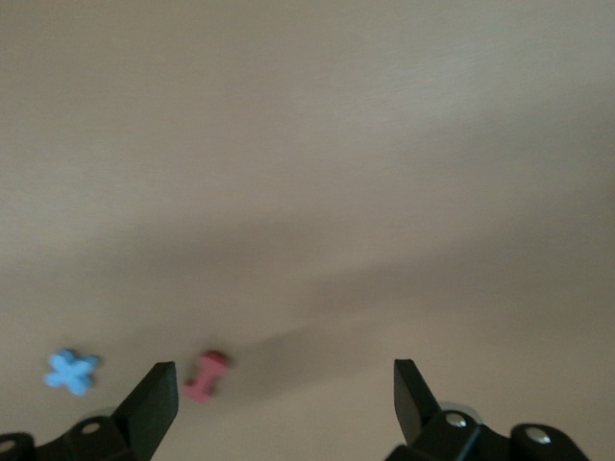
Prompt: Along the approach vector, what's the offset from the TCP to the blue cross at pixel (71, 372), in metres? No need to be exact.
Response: around 0.07 metres

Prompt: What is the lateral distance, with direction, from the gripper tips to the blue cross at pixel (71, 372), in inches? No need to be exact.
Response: left by 5 inches

